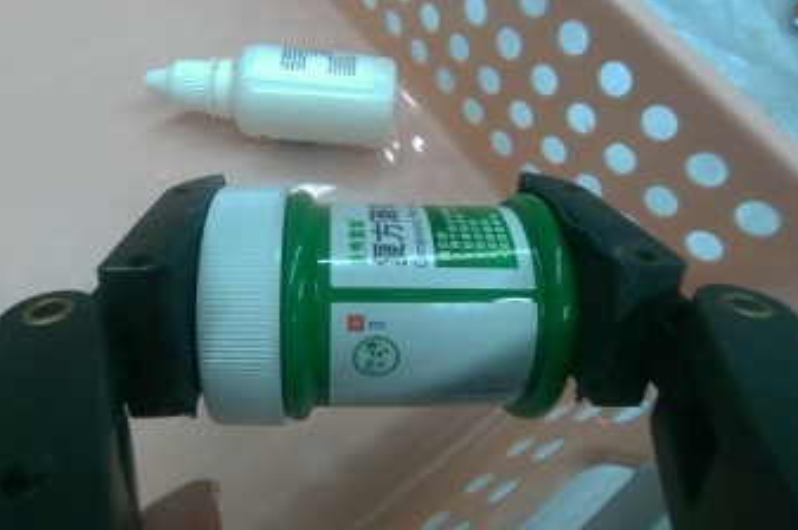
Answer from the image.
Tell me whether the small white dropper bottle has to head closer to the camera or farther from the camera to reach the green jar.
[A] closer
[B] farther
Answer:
A
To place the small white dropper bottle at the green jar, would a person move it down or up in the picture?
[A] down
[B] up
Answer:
A
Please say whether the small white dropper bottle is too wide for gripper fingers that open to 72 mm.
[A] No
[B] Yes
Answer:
A
